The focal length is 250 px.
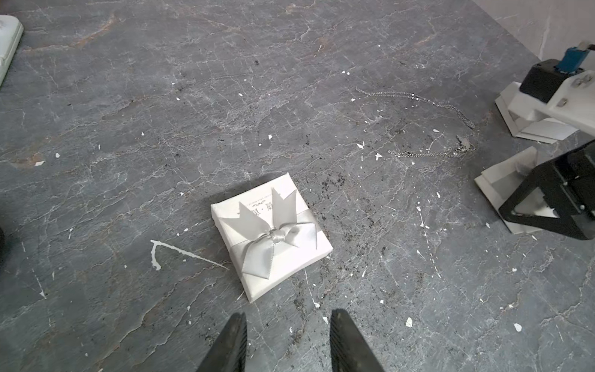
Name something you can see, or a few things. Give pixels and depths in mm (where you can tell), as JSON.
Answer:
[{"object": "bow", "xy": [270, 236], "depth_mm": 189}, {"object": "necklace", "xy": [431, 152]}]

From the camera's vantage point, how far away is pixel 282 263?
185mm

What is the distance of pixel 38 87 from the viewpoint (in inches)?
9.91

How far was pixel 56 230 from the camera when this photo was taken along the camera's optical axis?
0.196 m

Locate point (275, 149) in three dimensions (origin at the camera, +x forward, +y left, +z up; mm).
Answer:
(282, 26, 39)

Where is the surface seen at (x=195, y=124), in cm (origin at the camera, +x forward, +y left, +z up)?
(27.4, 11.3, 6.4)

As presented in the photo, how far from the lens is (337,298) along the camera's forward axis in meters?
0.221

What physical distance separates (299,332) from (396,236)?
132mm

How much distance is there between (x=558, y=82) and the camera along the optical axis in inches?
9.63

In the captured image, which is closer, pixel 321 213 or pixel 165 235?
pixel 165 235

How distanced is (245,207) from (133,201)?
10.7 cm

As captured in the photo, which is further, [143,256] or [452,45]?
[452,45]

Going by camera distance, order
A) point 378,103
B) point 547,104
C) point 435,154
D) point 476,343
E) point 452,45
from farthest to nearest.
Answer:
point 452,45 → point 378,103 → point 435,154 → point 547,104 → point 476,343

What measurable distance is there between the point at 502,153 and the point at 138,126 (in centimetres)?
46.8

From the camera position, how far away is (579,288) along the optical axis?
28.1 cm

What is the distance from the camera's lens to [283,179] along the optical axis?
223 mm

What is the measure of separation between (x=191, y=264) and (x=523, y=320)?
0.313 m

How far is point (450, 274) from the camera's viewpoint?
0.255m
